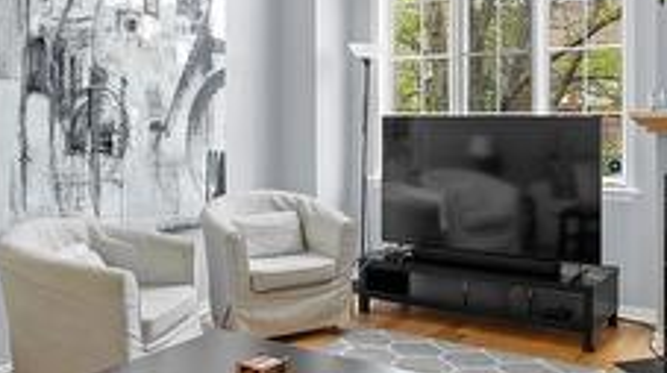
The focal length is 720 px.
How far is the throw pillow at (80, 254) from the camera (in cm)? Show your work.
Edge pixels: (54, 249), (106, 264)
True size ≈ 23.8 cm
Size in the image = √((106 - 54)² + (264 - 249)²) = 54 px
Depth = focal length × true size / size in the image = 720 × 23.8 / 54 = 317.3 cm
